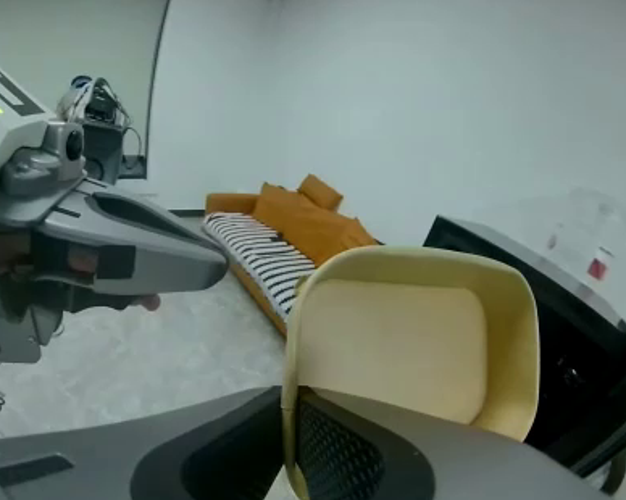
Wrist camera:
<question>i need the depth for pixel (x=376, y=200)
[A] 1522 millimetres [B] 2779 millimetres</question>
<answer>[A] 1522 millimetres</answer>
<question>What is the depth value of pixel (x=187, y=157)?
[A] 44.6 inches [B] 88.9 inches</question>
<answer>[B] 88.9 inches</answer>
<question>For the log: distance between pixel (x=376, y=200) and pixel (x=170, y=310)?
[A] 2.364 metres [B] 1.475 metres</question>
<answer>[B] 1.475 metres</answer>
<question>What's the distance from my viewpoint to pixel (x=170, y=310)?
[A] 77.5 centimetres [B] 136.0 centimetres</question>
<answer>[B] 136.0 centimetres</answer>
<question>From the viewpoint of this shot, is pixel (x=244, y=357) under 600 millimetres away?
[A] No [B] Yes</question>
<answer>[A] No</answer>
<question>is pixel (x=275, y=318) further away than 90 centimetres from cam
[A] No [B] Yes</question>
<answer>[B] Yes</answer>
